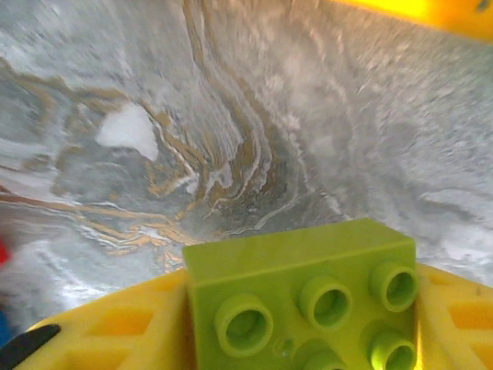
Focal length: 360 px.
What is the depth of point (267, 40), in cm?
12.8
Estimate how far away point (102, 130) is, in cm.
12.5
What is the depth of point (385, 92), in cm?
13.2
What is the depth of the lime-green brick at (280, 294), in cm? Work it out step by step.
Real size ≈ 4.6 cm
Endpoints: (189, 294), (416, 294)
Size in pixels = 416 - 189 = 227 px
Distance from the camera = focal length · real size / size in pixels = 360 · 4.6 / 227 = 7.3 cm
